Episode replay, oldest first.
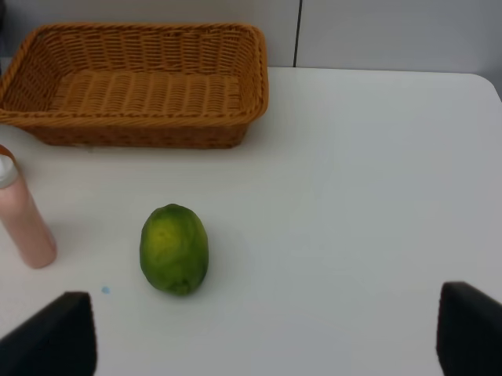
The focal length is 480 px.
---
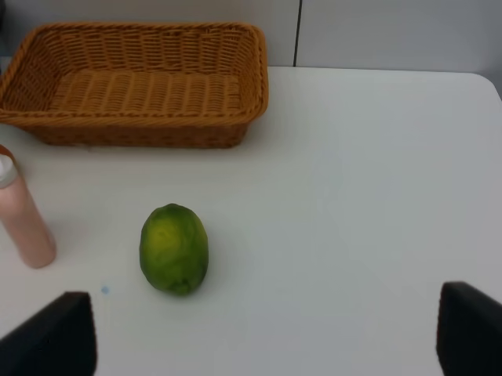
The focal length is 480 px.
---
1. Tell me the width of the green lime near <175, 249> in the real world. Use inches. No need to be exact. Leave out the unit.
2
